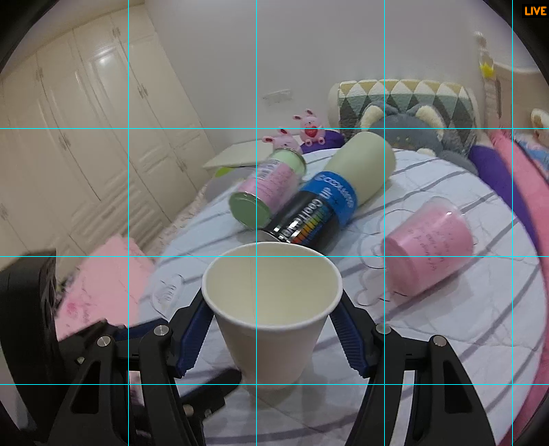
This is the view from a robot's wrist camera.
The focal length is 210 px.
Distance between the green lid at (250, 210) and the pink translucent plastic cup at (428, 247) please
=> 0.202 m
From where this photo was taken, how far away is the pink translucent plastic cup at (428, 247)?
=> 0.121 m
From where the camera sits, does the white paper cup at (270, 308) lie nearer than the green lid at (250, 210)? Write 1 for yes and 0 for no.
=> 1
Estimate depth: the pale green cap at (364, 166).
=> 0.227 m
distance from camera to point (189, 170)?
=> 1.832 m
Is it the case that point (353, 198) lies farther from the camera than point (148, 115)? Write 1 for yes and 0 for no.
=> 0
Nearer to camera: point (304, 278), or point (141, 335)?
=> point (304, 278)
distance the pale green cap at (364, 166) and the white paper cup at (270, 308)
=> 0.200 m
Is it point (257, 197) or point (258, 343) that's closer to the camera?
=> point (258, 343)
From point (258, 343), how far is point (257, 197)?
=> 0.187 m
